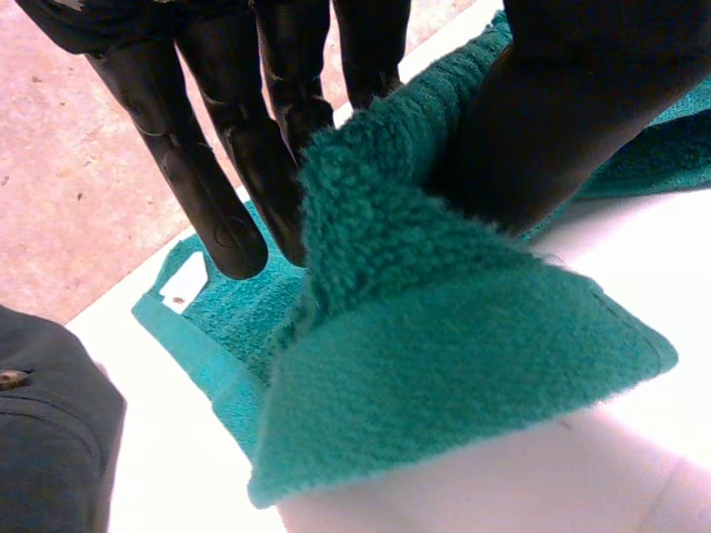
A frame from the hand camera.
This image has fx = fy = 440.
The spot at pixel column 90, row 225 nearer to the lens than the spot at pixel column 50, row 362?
No.
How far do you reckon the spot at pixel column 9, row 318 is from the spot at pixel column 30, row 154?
It's about 29.1 cm.
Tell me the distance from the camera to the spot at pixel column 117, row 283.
It's 51.1 cm away.
